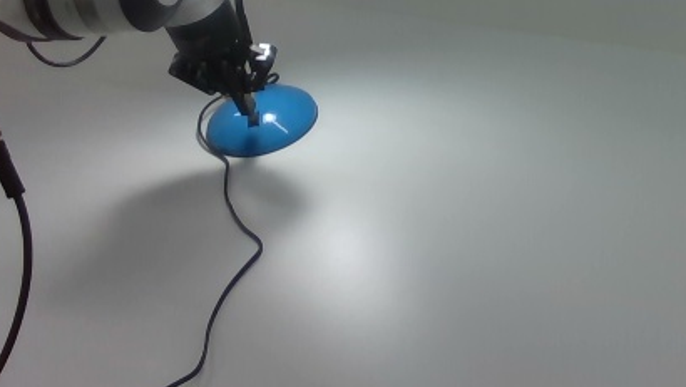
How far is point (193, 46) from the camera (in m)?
1.102
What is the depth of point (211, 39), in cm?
110.2
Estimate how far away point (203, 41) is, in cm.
109.9
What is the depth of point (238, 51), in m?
1.142
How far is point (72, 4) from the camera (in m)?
0.935
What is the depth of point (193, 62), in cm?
116.2
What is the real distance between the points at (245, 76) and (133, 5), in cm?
27.6
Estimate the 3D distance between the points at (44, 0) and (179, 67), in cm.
24.7
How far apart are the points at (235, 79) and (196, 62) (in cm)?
4.7
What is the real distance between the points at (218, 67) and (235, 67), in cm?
2.0
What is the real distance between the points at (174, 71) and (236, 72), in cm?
7.3
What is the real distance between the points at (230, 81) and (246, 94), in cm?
3.7
